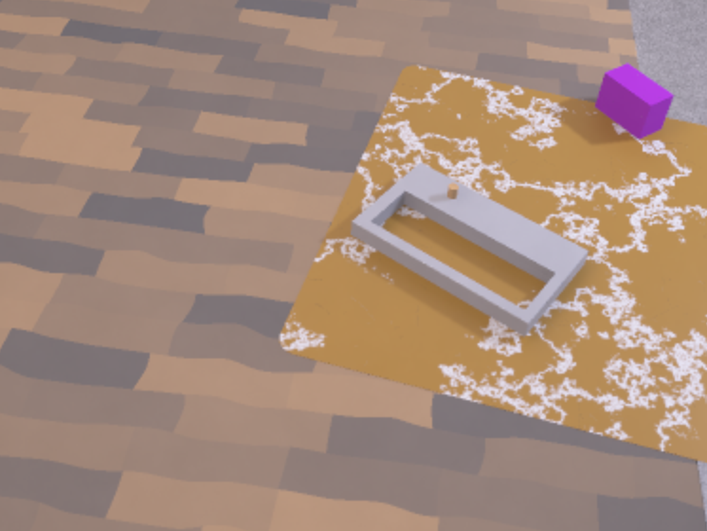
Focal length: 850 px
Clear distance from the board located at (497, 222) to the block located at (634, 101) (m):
0.165
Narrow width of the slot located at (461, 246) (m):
0.044
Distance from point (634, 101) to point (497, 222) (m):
0.191
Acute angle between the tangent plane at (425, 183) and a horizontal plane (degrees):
0
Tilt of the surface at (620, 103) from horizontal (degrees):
90
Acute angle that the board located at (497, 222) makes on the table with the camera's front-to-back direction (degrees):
54
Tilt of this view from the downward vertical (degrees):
42
